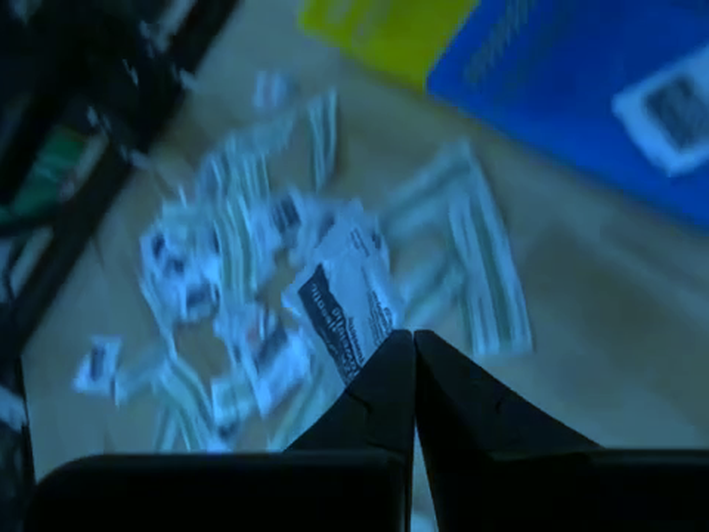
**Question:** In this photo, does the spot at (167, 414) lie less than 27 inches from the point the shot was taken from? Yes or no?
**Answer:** Yes.

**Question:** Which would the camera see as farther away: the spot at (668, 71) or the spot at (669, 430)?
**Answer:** The spot at (668, 71).

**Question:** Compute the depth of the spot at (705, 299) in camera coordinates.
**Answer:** 7.3 inches.

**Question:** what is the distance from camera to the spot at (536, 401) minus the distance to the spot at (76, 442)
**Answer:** -9.9 inches.

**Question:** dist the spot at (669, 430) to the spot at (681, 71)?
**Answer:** 6.2 inches.

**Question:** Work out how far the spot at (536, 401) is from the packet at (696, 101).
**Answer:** 5.9 inches.

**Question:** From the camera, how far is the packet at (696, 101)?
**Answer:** 7.9 inches.

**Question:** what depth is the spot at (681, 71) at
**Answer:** 8.2 inches.

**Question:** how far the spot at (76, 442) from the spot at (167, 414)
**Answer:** 6.0 inches.

